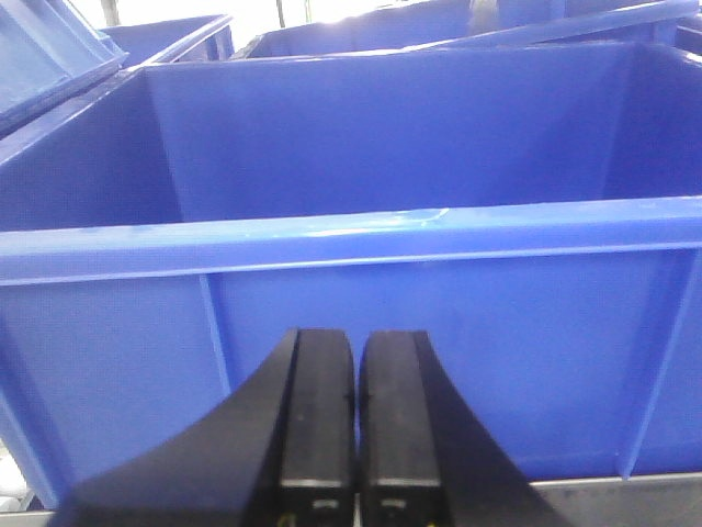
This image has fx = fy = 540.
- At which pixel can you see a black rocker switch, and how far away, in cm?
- I'd need a view that shows the black rocker switch, and this one doesn't.
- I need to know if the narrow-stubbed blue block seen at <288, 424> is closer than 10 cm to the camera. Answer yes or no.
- I don't see the narrow-stubbed blue block anywhere in the frame.
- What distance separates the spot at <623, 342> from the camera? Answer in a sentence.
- By my estimate, the spot at <623, 342> is 24.2 cm from the camera.
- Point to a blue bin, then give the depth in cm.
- <439, 318>, 23.1 cm
